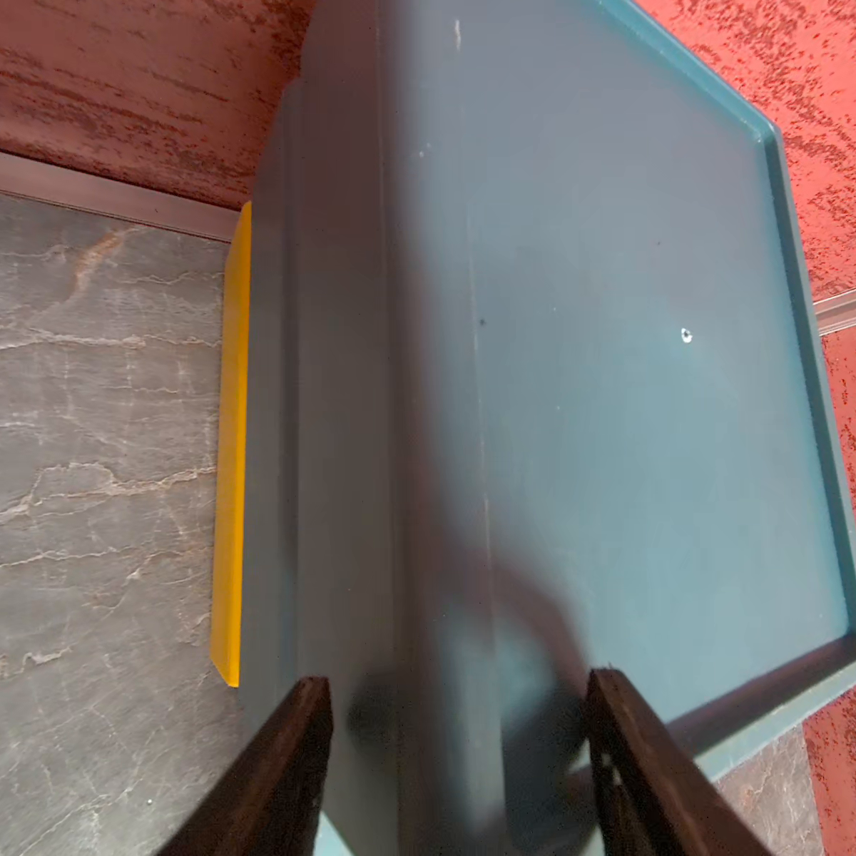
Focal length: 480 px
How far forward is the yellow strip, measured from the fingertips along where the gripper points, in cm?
16.8
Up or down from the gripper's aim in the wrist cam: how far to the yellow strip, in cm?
up by 2.0
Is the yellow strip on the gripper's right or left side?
left
